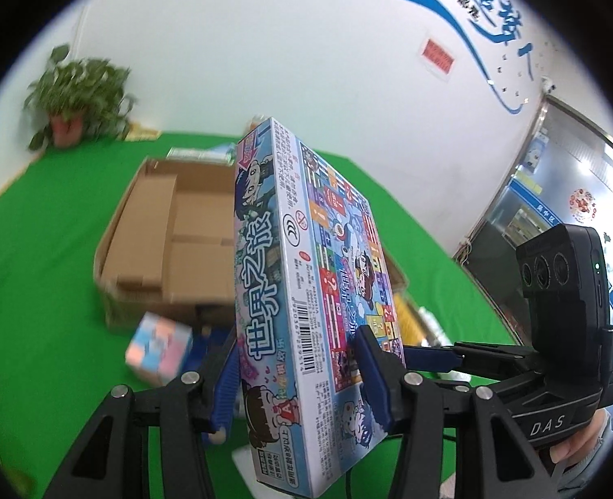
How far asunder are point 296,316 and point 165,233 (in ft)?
1.025

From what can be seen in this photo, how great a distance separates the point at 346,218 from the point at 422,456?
5.45 inches

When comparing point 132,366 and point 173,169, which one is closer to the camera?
point 132,366

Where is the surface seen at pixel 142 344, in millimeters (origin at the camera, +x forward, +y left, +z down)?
(204, 167, 95)

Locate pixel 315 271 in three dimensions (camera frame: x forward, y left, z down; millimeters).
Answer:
(108, -4, 10)

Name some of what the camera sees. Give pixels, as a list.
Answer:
- red notice (437,55)
- table (46,241)

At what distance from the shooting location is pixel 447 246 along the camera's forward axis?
221.4 cm

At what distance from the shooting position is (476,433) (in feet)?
0.150

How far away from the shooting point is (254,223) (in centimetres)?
10.5

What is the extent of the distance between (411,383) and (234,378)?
0.205 feet

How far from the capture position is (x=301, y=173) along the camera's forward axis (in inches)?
5.07

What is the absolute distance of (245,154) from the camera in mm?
124

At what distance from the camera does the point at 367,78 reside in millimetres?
970

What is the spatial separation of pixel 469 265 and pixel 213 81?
282.2 cm

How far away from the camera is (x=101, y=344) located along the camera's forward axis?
8.85 inches

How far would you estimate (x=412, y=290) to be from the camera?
530 millimetres

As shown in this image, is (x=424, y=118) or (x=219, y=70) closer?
(x=219, y=70)
